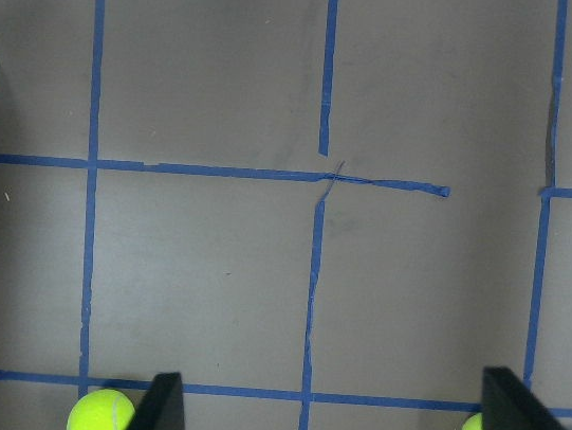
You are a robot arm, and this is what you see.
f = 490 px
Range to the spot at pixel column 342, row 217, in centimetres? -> The spot at pixel column 342, row 217 sits about 51.6 cm away.
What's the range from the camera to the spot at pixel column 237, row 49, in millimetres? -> That's 507 mm.
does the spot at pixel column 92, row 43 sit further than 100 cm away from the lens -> No.
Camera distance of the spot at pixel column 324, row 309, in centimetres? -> Maybe 52.3 cm.
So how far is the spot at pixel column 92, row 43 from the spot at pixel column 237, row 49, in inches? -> It's about 6.0 in.
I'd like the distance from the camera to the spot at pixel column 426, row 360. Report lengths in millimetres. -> The depth is 524 mm.
